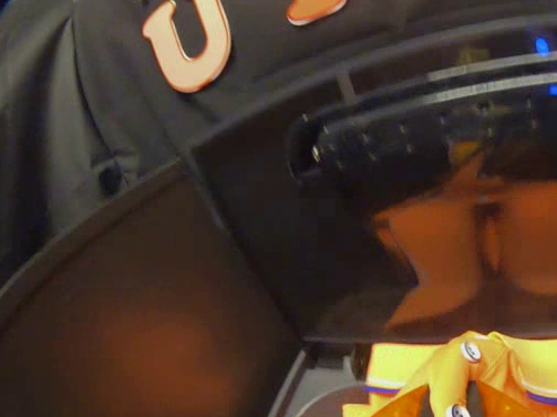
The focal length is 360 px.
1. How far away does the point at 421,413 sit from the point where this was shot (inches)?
4in.
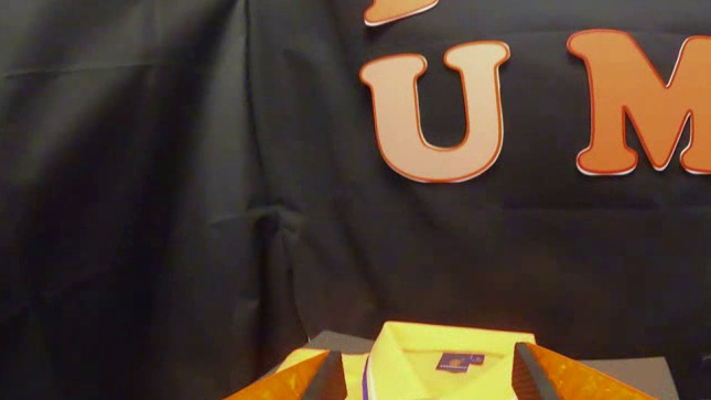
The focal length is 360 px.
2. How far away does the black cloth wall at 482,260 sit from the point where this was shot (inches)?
30in.
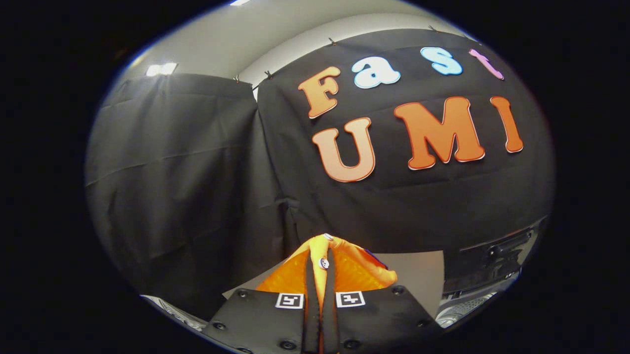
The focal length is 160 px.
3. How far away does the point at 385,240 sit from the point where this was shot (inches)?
30in.
